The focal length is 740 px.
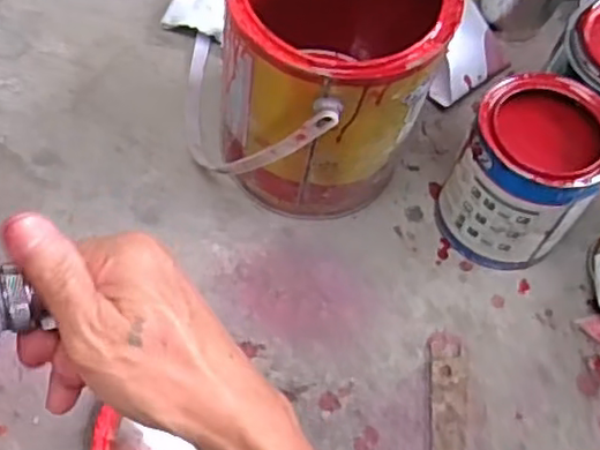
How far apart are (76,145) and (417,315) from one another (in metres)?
0.34

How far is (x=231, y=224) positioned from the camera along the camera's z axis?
2.126 feet

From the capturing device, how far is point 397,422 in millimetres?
603

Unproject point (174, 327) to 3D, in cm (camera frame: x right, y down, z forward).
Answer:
(-5.1, 4.2, 30.3)

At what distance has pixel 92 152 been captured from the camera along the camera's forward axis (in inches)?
26.05

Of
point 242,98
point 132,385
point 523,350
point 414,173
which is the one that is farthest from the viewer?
point 414,173

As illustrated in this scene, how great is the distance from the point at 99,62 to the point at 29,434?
34.6cm

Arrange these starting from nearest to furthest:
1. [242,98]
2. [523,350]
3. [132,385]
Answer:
[132,385]
[242,98]
[523,350]

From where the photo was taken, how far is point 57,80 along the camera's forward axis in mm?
687

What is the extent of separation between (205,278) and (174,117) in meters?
0.16

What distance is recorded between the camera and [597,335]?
0.62m

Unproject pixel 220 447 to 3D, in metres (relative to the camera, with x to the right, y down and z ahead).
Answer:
(-0.032, 0.089, 0.302)

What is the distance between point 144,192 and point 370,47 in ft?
0.76

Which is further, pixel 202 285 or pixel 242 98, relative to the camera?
pixel 202 285

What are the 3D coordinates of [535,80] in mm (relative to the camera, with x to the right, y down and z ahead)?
(177, -110, 579)

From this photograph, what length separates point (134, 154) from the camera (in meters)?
0.67

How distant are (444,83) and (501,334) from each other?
9.00 inches

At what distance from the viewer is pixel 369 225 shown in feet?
2.17

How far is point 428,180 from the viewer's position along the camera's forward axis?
688 millimetres

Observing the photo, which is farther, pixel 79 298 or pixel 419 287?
pixel 419 287

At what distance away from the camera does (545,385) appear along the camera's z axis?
2.015 ft

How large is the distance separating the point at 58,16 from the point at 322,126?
14.23 inches

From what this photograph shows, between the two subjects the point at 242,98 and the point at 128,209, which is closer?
the point at 242,98
